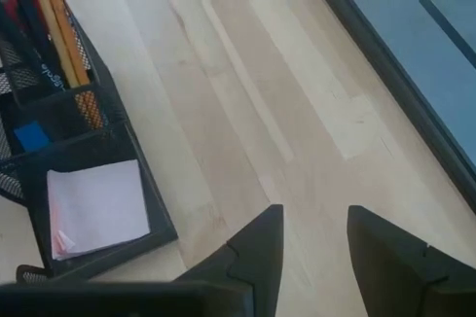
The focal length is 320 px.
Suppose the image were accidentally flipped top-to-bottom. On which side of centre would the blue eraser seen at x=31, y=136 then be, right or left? Left
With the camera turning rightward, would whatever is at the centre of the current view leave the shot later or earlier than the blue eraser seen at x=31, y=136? Later
